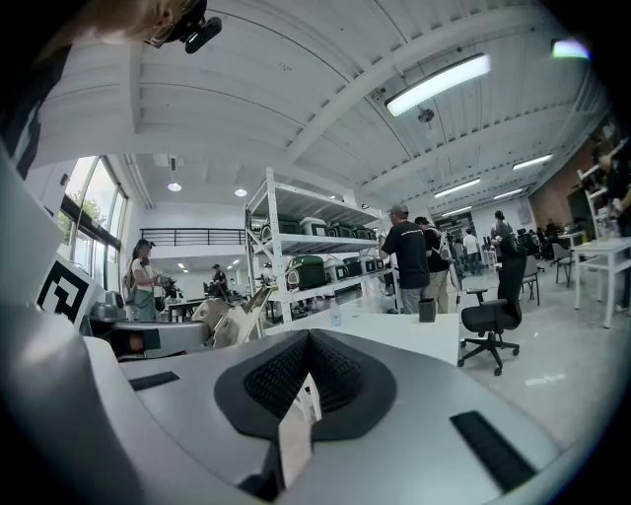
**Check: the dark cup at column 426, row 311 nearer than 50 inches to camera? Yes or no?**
yes

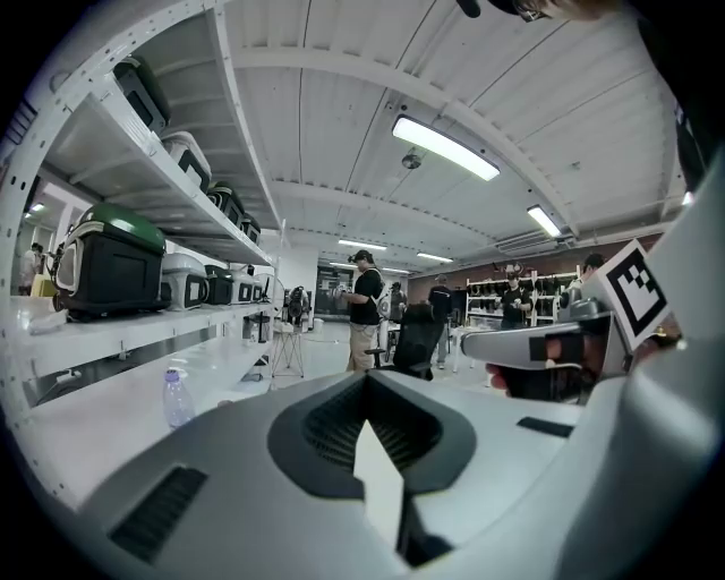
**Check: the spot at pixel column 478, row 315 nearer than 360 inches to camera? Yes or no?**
yes

